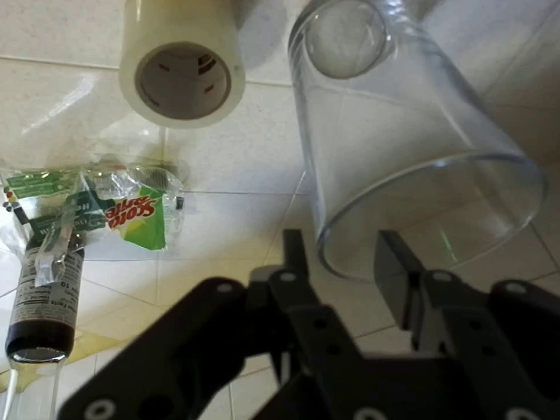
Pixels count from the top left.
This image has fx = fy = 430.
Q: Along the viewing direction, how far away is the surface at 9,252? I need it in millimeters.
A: 362
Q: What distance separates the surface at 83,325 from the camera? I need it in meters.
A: 0.507
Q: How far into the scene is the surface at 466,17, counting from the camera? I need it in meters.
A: 0.254
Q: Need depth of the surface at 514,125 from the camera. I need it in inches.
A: 13.4
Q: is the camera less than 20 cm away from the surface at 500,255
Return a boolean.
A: false
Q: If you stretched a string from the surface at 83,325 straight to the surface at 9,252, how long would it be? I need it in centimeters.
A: 17.8
